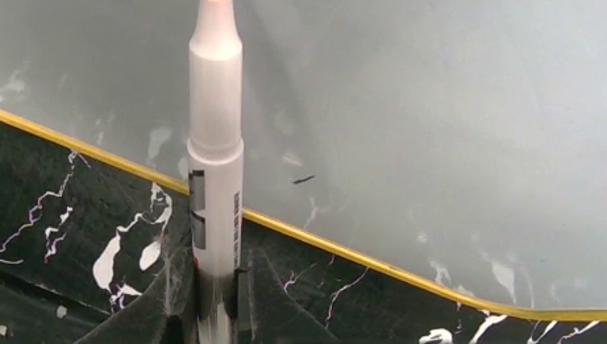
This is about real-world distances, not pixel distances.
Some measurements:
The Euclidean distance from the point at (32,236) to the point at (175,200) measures 62 mm.
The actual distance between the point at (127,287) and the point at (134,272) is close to 8 mm.
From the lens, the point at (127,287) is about 231 mm away.
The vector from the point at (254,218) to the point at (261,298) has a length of 88 mm.
